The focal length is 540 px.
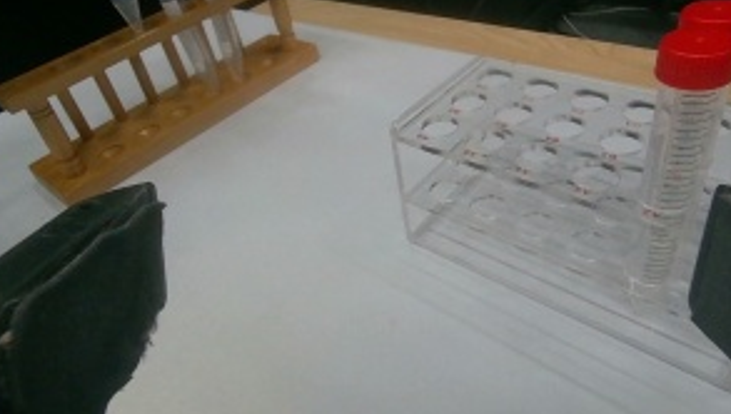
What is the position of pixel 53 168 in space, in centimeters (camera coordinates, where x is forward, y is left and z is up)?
(38.6, 22.2, 2.8)

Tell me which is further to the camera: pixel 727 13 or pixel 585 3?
pixel 585 3

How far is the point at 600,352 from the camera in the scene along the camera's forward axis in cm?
22.4

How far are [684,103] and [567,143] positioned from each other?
0.213 ft

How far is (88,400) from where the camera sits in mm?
71

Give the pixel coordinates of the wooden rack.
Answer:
(153, 88)

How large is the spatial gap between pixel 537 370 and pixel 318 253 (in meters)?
0.128

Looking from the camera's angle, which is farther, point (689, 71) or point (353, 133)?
point (353, 133)

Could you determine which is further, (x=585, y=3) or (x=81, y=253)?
(x=585, y=3)

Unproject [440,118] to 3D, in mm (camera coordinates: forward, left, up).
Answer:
(250, -35, 41)

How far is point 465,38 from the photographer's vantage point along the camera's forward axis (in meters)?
0.512

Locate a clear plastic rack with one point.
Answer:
(540, 185)

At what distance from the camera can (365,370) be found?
238 mm

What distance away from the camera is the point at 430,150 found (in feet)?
0.766

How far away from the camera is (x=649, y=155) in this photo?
0.179 meters

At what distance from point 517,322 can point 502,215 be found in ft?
0.156

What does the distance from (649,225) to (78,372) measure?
175mm

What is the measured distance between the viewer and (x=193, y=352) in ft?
0.857

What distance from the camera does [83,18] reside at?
103.9 centimetres
